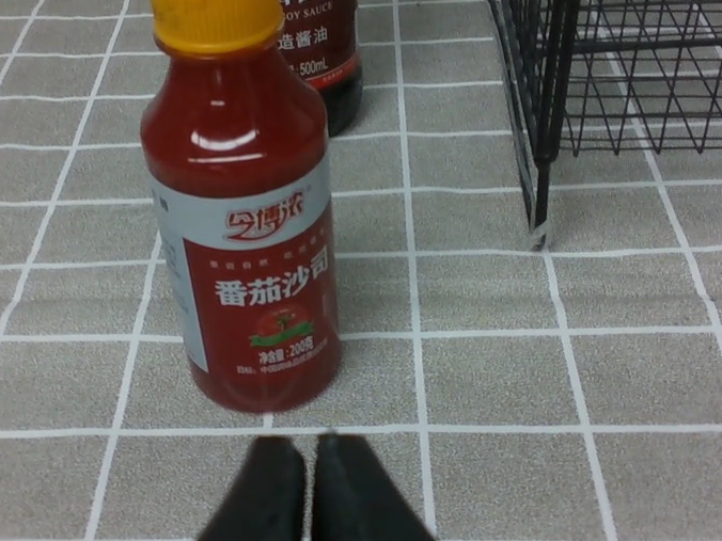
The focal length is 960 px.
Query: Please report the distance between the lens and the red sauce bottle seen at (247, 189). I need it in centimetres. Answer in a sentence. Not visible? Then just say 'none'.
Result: From where the picture was taken, the red sauce bottle seen at (247, 189) is about 25.1 cm away.
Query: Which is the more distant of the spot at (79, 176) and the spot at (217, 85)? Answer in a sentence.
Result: Comparing the spot at (79, 176) with the spot at (217, 85), the object at greater depth is the spot at (79, 176).
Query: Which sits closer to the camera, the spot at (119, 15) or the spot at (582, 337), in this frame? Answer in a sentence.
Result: Looking at the spot at (119, 15) and the spot at (582, 337), the camera sits closer to the spot at (582, 337).
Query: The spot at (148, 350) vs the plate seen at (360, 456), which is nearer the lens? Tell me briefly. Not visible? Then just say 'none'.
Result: none
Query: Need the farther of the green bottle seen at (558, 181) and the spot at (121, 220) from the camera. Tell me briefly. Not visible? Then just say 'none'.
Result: none
